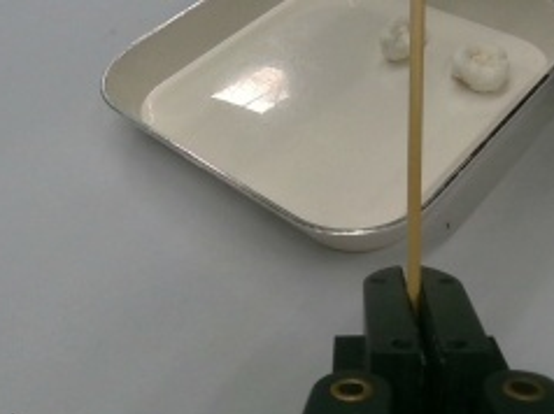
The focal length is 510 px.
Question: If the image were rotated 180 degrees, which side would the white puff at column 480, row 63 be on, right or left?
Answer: left

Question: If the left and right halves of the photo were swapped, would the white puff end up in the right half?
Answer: no

